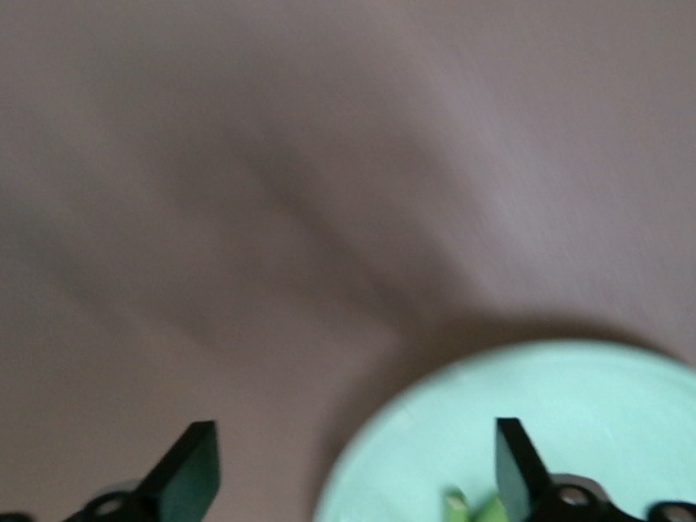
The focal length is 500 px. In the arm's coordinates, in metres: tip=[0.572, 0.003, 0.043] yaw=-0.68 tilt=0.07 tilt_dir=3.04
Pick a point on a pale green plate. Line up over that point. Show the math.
Pale green plate: at (623, 417)
Going straight down, the gripper lands at: (369, 373)
Offset right in the image ≈ 0.106 m
Offset up in the image ≈ -0.016 m
Image right, in the arm's axes = (cos(yaw), sin(yaw)) = (cos(-0.68), sin(-0.68)) = (0.778, -0.629)
Image up, in the arm's axes = (-sin(yaw), cos(yaw)) = (0.629, 0.778)
Move = offset right × image right + offset up × image up = 0.106 × (0.778, -0.629) + (-0.016) × (0.629, 0.778) = (0.072, -0.079) m
Target = tip + move = (0.572, 0.003) + (0.072, -0.079) = (0.644, -0.076) m
Distance to move = √(0.072² + (-0.079)²) = 0.107 m
Lined up before the move (within 0.02 m)? 0.107 ≥ 0.02, so no
